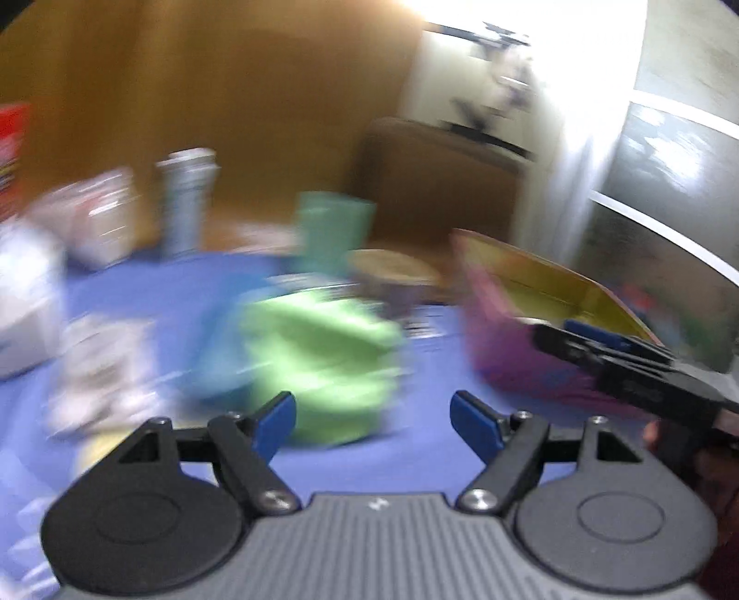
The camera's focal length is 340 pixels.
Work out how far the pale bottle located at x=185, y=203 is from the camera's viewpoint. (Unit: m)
0.326 metres
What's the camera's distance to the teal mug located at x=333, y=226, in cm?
39.8 centimetres
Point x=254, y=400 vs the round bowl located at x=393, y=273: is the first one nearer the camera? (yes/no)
yes
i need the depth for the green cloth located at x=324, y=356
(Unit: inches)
8.1 inches
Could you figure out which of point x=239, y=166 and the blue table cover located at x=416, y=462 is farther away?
point x=239, y=166
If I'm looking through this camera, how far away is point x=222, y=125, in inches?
14.8 inches
